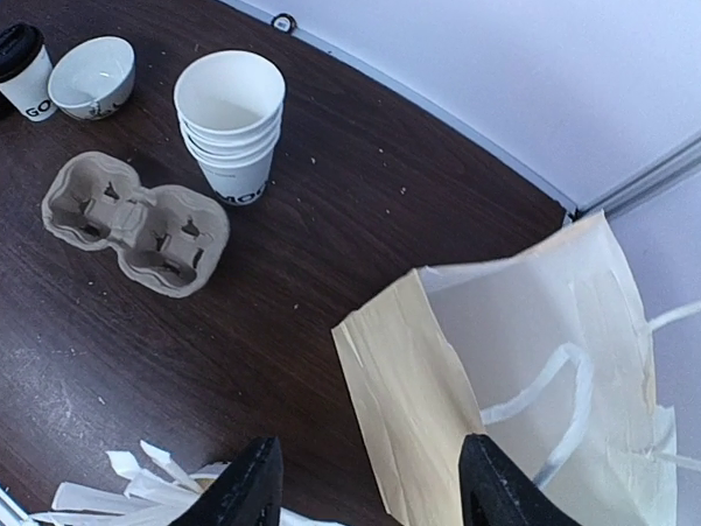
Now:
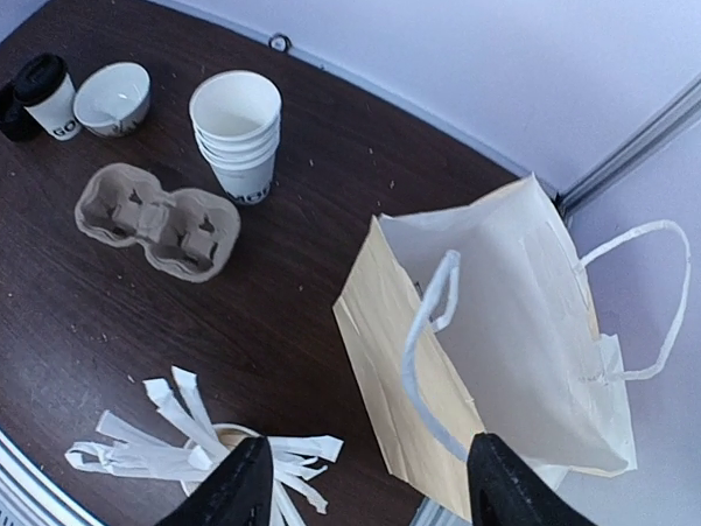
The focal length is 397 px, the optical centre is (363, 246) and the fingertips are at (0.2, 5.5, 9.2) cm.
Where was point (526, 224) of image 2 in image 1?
[582, 269]
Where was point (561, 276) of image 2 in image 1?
[618, 334]
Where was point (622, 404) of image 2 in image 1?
[669, 486]
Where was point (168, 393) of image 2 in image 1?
[137, 469]
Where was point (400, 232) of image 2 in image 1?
[442, 285]
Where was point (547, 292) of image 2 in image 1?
[595, 347]
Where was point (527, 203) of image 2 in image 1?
[589, 247]
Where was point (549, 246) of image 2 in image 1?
[608, 298]
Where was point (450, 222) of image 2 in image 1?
[498, 269]
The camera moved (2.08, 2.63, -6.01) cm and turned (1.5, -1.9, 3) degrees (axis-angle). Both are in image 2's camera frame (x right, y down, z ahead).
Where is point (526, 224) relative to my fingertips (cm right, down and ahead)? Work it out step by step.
Match in image 1: (582, 269)
Lens distortion: too large to triangulate
Depth ≈ 25.7 cm
Right of the camera ≈ 11.2 cm
Down from the camera ≈ -1.5 cm
From the fingertips = (right, down, depth) - fingertips = (11.2, -1.5, 25.7) - (0.2, 5.5, 9.2) = (11.0, -7.0, 16.5) cm
Would closing now pinch that exact spot? no
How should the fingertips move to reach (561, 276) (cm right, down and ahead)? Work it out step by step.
Match in image 1: (618, 334)
Lens distortion: too large to triangulate
Depth ≈ 24.1 cm
Right of the camera ≈ 13.2 cm
Down from the camera ≈ 2.0 cm
From the fingertips = (right, down, depth) - fingertips = (13.2, 2.0, 24.1) - (0.2, 5.5, 9.2) = (13.0, -3.5, 14.9) cm
Would closing now pinch that exact spot? no
